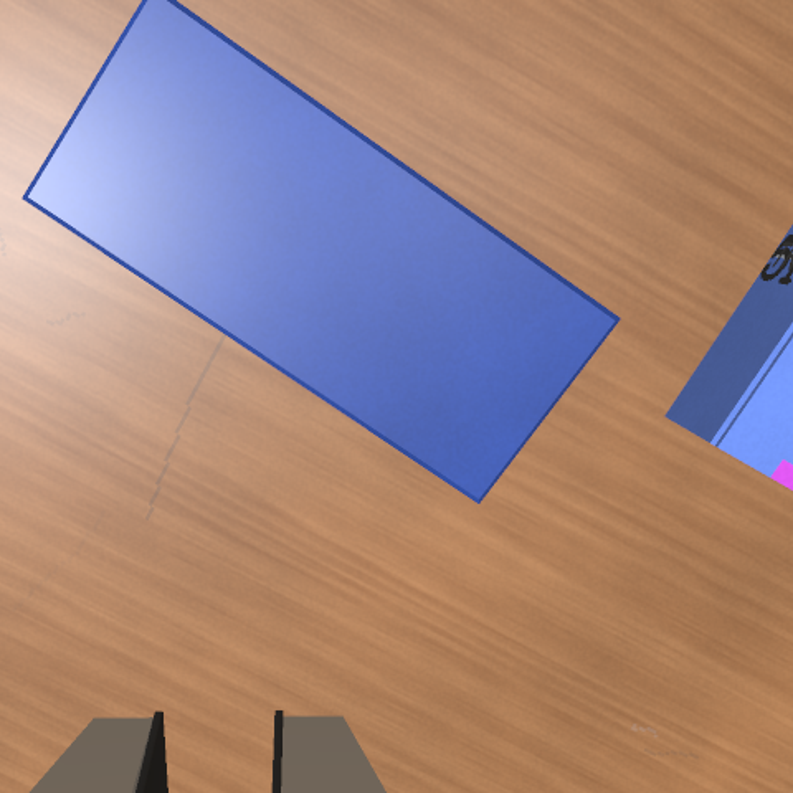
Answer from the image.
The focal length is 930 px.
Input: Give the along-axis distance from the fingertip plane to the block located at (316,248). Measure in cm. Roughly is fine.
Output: 7 centimeters
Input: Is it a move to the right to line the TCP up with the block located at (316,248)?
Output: yes
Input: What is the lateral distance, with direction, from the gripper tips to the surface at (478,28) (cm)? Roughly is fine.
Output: right: 4 centimeters
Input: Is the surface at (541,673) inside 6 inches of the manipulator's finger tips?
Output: yes
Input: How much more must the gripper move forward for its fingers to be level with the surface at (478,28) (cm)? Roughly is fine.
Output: 9 centimeters
